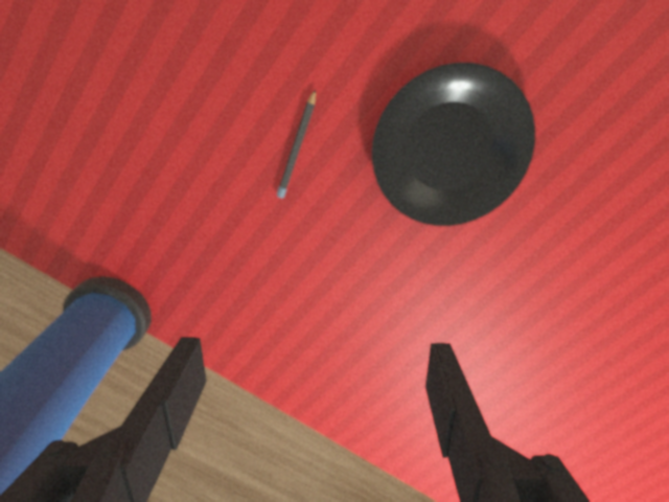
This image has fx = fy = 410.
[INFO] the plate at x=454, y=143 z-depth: 381 millimetres
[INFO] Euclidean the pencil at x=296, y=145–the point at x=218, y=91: 83 millimetres
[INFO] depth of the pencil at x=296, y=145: 381 millimetres
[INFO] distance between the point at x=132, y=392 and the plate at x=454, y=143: 1408 millimetres
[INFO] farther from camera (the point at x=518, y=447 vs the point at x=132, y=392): the point at x=132, y=392
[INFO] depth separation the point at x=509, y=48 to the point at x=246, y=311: 118 millimetres
